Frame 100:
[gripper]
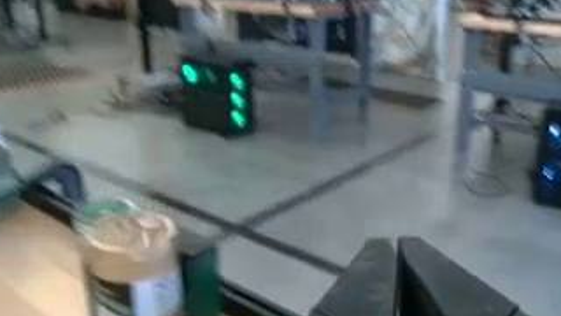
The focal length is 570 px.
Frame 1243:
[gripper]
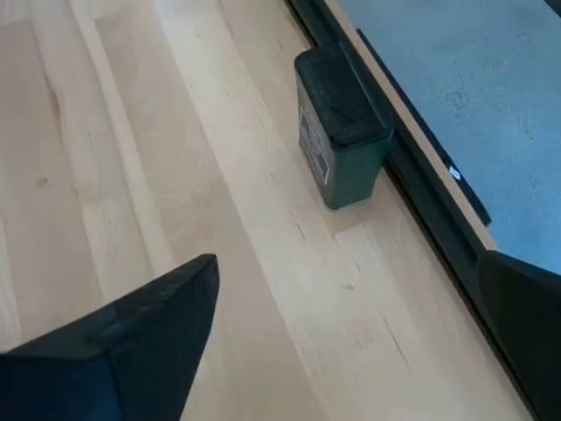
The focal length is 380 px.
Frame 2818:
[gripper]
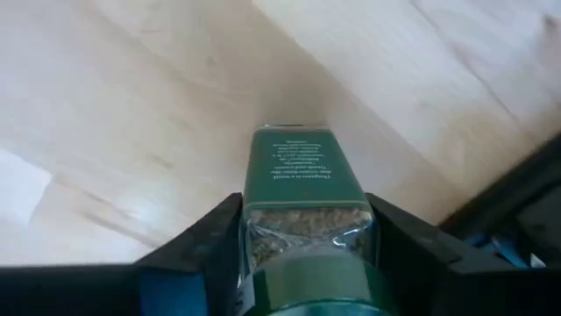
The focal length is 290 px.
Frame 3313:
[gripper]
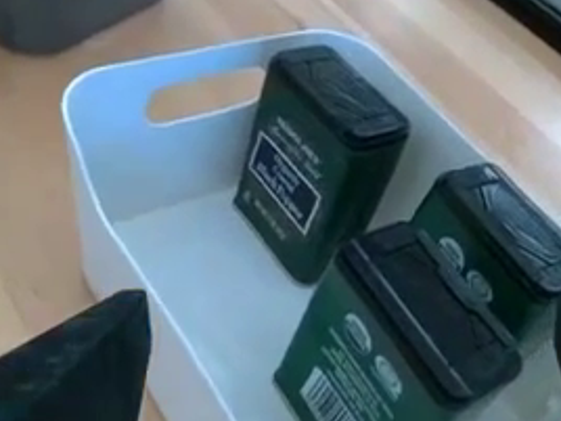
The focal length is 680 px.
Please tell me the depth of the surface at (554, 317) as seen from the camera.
That's 0.2 m.

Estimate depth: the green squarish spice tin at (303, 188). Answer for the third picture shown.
It's roughly 0.1 m from the lens.

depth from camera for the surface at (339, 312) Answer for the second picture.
0.2 m or so.

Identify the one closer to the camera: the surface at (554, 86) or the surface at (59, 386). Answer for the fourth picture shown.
That's the surface at (59, 386).

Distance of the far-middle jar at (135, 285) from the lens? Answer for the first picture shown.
The depth is 0.4 m.

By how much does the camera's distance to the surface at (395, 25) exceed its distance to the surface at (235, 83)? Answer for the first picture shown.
Close to 0.9 m.

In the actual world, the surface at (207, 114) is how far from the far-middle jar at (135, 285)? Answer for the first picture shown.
approx 3.3 m

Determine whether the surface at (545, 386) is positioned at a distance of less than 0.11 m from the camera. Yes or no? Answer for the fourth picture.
no

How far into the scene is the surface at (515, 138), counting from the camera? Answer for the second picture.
Maybe 1.1 m.

